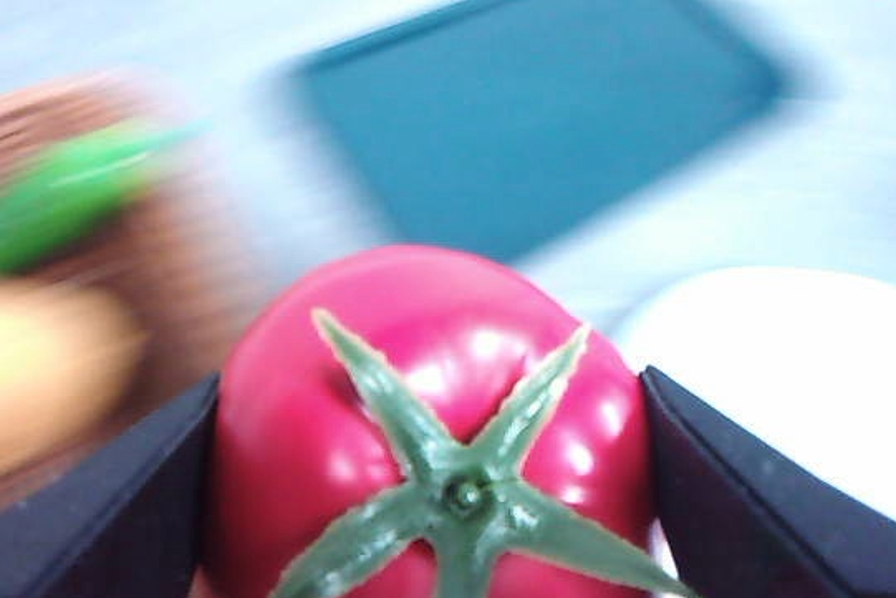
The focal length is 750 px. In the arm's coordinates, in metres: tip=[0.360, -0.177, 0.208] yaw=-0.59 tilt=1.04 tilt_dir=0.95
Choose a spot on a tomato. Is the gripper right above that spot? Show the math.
Tomato: pixel (433, 434)
Where the gripper would land: (442, 391)
Error right in the picture ≈ -0.002 m
Error up in the picture ≈ -0.016 m
Picture right, in the arm's axes = (cos(yaw), sin(yaw)) = (cos(-0.59), sin(-0.59)) = (0.831, -0.556)
Picture up, in the arm's axes = (-sin(yaw), cos(yaw)) = (0.556, 0.831)
Move = error right × picture right + error up × picture up = -0.002 × (0.831, -0.556) + (-0.016) × (0.556, 0.831) = (-0.011, -0.012) m
Goal = tip + move = (0.360, -0.177) + (-0.011, -0.012) = (0.349, -0.189) m
Length of the move = √((-0.011)² + (-0.012)²) = 0.016 m
Lined up (within 0.02 m)? 0.016 < 0.02, so yes
